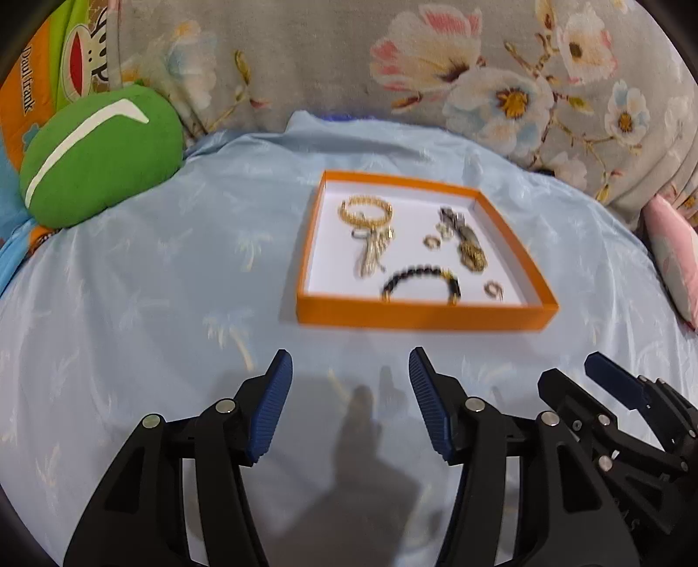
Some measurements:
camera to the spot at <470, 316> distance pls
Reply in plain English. Somewhere near 17.1cm.
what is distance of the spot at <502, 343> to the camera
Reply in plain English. About 17.9cm from the camera.
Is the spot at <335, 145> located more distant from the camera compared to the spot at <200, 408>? yes
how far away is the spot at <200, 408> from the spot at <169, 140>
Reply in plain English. About 45.7cm apart.
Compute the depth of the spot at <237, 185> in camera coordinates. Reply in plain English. It's roughly 30.9cm from the lens.
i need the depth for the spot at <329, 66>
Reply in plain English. Estimated at 33.3cm.
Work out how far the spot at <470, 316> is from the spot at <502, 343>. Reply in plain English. Around 4.2cm.
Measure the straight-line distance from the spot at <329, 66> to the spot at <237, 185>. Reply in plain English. About 25.6cm apart.
